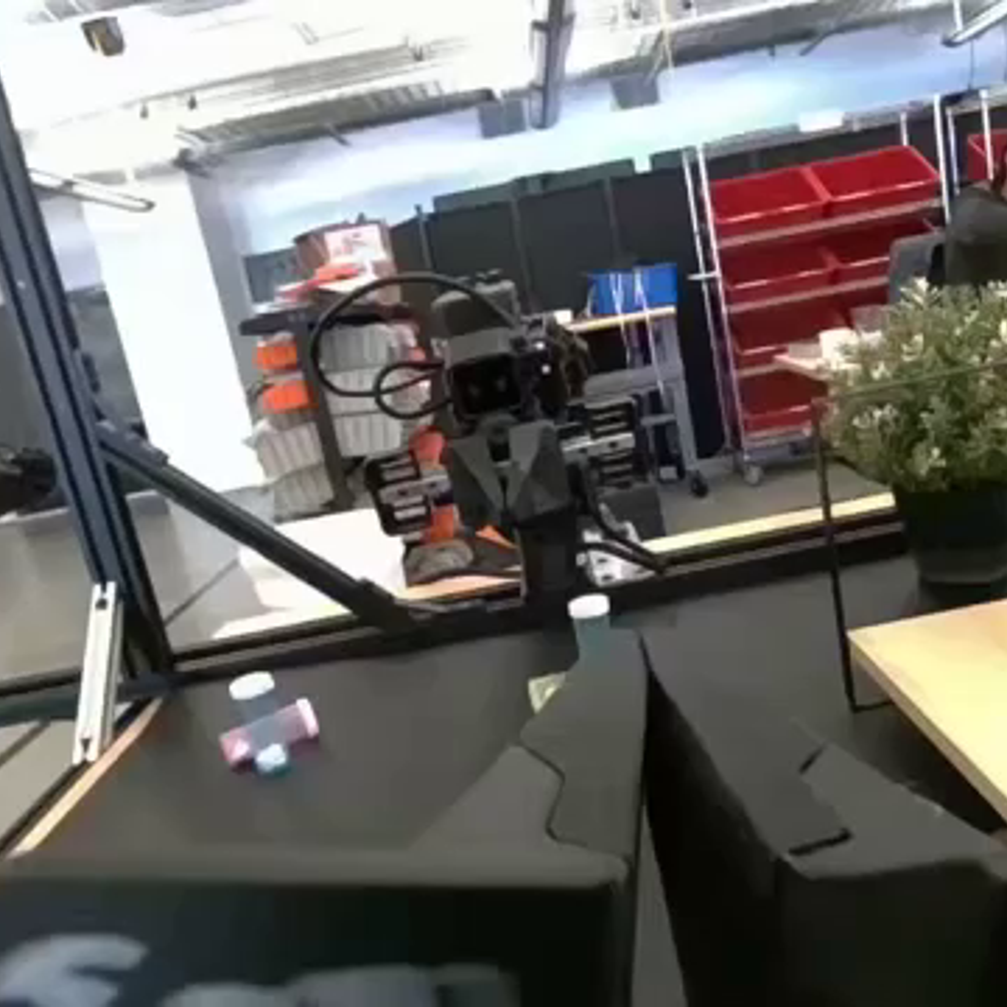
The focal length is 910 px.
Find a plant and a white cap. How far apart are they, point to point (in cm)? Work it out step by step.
Plant: pixel (974, 404), depth: about 57.8 cm
White cap: pixel (253, 683), depth: about 58.8 cm
Gap in the image plane: about 50.0 cm
Depth gap = 58.8 - 57.8 = 1.0 cm
Total distance = sqrt(gap in the image plane^2 + depth gap^2) = sqrt(50.0^2 + 1.0^2) = 50.0 cm
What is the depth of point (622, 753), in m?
0.07
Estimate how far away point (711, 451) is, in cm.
432.0
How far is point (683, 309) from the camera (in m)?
4.20
